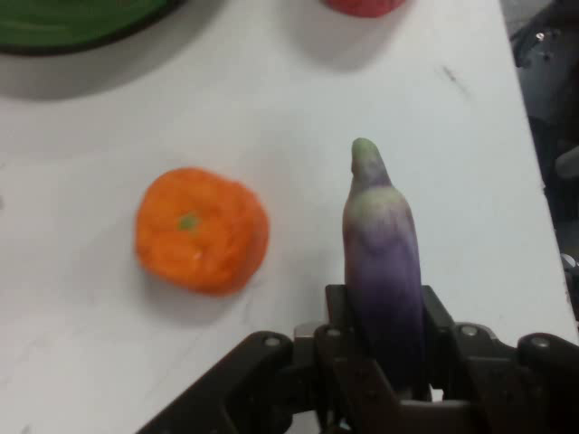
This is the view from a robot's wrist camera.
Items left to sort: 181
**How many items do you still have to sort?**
181 items

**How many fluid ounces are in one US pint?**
16 US fluid ounces

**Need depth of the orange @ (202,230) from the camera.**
23.5 centimetres

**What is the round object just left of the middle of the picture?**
An orange fruit, possibly a mandarin

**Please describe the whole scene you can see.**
My black gripper is holding a purple eggplant with a pale green tip above a white surface. A round orange fruit sits on the surface to the left, with part of a green dish at the top left and part of a red object at the top. Beyond the right edge of the surface there is a dark, cluttered area.

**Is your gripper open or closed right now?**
Closed around an object

